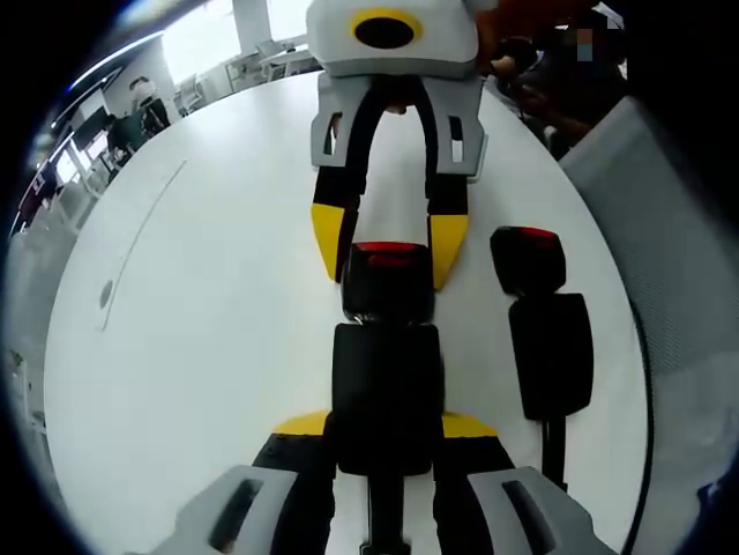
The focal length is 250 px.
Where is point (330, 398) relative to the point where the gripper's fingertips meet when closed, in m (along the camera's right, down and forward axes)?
(-0.032, -0.001, 0.012)

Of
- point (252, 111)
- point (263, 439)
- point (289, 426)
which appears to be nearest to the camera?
point (289, 426)

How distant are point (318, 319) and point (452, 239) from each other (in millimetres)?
92

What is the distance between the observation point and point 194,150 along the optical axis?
268mm

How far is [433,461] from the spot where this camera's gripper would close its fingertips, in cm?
3.8

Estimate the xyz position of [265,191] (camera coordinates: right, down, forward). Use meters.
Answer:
(-0.111, -0.099, 0.199)

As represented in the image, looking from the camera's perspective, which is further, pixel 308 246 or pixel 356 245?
pixel 308 246

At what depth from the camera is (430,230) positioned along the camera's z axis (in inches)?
5.07

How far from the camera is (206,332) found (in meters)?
0.142

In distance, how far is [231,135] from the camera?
0.271m

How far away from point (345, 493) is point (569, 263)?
9.49 inches

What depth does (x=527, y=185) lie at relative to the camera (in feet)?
0.678

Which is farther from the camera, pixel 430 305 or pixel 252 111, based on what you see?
pixel 252 111

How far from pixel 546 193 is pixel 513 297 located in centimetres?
15.1

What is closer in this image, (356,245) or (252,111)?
(356,245)

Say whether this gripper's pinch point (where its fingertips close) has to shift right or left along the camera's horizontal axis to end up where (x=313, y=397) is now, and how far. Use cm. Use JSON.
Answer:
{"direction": "left", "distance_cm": 4.2}

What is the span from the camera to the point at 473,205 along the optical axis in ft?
0.620

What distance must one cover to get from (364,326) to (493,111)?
423 mm

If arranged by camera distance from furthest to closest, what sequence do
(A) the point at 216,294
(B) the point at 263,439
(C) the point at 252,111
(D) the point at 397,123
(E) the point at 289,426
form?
(C) the point at 252,111 → (D) the point at 397,123 → (A) the point at 216,294 → (B) the point at 263,439 → (E) the point at 289,426

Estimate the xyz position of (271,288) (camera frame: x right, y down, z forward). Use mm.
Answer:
(-75, -5, 156)

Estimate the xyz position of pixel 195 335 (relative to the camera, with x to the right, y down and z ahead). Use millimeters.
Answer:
(-137, 30, 141)

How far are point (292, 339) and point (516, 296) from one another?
0.490 ft

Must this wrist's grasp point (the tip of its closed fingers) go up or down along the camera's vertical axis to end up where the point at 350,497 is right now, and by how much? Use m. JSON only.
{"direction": "down", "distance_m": 0.055}

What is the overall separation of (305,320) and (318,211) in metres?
0.067

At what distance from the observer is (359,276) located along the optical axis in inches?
5.15

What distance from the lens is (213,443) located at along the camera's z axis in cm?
11.0

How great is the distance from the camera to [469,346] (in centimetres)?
14.0
